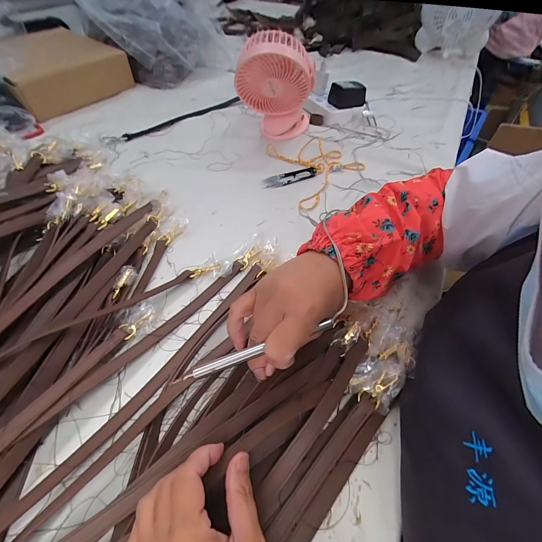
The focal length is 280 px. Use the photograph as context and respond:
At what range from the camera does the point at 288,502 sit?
0.803ft

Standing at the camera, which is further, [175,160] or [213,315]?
[175,160]

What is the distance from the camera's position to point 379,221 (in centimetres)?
28.5

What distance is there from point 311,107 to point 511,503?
2.313 ft

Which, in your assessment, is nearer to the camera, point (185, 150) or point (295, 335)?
point (295, 335)

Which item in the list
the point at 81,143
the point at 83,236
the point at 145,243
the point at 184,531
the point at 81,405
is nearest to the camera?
the point at 184,531

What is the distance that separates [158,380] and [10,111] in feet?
2.06

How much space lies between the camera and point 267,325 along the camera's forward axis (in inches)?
9.26

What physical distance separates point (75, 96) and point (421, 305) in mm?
1077

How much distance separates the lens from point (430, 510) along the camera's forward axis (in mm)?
198

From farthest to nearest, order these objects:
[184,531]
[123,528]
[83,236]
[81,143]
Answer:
[81,143] > [83,236] > [123,528] > [184,531]

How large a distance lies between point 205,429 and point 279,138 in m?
0.56

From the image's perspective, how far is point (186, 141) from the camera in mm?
597

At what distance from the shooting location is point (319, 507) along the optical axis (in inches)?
9.56

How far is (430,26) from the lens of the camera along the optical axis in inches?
35.81

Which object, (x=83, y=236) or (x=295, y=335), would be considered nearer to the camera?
(x=295, y=335)

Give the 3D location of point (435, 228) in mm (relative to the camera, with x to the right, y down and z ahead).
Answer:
(185, -48, 320)

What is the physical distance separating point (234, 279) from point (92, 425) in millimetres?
223

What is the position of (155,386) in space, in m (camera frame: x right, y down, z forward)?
(-0.126, 0.125, 0.308)

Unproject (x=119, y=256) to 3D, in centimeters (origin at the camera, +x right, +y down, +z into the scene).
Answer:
(-20.8, -1.9, 39.1)

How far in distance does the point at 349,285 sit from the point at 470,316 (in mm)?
99

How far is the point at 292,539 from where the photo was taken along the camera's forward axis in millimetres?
230

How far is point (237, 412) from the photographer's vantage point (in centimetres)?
27.9
